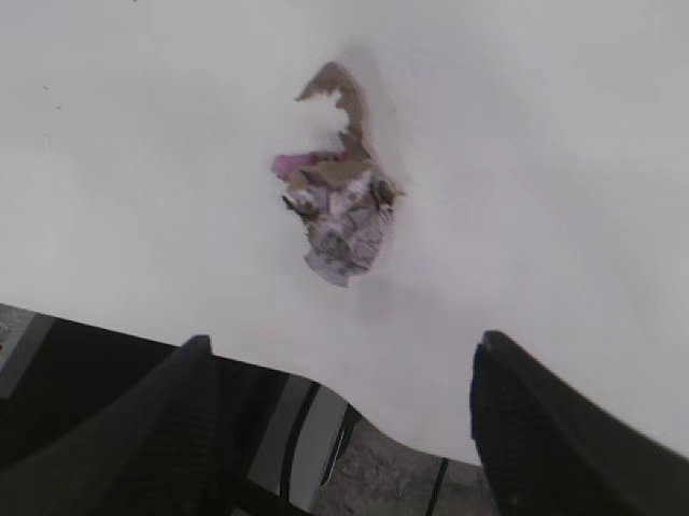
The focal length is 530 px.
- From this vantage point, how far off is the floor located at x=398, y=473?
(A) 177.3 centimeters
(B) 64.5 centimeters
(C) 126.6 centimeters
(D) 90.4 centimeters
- C
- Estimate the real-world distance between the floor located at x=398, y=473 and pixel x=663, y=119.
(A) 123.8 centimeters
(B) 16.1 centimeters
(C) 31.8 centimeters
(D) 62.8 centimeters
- A
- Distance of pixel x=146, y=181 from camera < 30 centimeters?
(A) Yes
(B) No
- A
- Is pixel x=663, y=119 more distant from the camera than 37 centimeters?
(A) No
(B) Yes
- A
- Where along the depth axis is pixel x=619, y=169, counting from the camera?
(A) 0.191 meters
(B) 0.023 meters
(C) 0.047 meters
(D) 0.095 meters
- A
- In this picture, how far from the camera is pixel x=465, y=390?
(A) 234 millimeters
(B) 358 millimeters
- A
